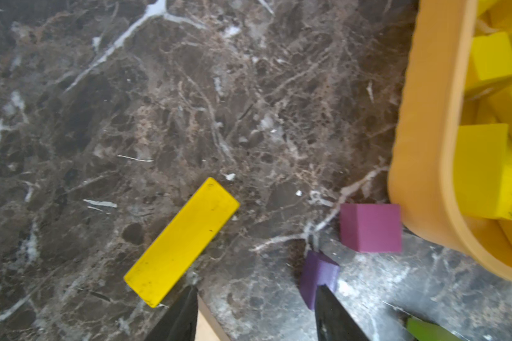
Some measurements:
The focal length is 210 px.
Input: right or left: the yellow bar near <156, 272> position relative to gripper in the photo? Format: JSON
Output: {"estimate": "left"}
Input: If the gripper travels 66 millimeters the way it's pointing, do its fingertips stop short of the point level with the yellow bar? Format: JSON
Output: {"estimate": false}
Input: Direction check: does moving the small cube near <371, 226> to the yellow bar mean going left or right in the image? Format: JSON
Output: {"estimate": "left"}
